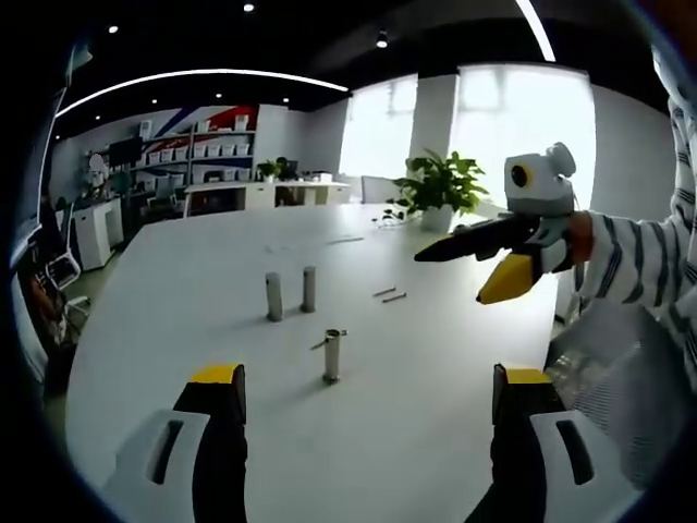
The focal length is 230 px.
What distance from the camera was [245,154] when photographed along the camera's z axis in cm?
412.4

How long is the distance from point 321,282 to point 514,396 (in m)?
0.379

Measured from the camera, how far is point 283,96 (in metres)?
4.155

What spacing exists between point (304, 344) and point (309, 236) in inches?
17.65

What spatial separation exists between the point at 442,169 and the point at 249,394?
39.17 inches

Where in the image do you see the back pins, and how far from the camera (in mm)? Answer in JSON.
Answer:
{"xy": [309, 291], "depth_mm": 319}

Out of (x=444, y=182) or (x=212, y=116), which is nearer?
(x=444, y=182)

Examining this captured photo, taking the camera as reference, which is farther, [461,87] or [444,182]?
[461,87]

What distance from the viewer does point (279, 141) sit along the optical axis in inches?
181.86

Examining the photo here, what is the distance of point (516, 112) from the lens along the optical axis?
1707mm

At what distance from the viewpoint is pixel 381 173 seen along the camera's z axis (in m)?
3.539

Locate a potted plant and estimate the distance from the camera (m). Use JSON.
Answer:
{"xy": [441, 191], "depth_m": 0.878}

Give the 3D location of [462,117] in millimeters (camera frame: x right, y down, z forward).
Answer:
(1200, -1844, 2239)

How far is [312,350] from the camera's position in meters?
0.258

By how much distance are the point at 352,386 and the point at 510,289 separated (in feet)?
0.579

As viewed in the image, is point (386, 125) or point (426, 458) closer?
point (426, 458)

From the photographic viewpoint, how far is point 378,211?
1.214 metres

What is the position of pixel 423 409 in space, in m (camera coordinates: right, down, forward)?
(0.058, 0.143, 0.196)

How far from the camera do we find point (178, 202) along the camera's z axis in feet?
10.245
